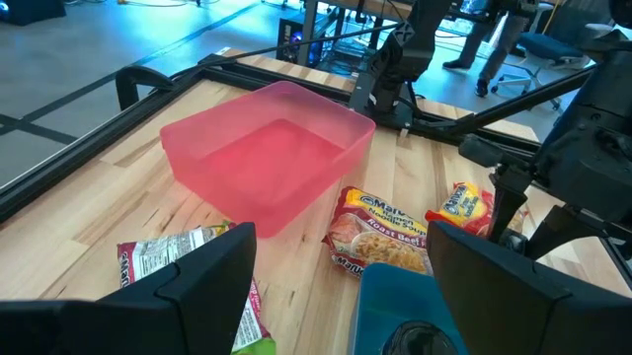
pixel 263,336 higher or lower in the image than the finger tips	Lower.
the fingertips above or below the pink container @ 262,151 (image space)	Below.
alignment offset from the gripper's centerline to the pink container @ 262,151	Left: 3.9 in, down: 2.8 in.
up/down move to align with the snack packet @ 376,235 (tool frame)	Down: 4.5 in.
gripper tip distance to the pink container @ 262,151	15.9 in.
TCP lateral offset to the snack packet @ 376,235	Right: 2.0 in.
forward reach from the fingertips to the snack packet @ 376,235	8.0 in.
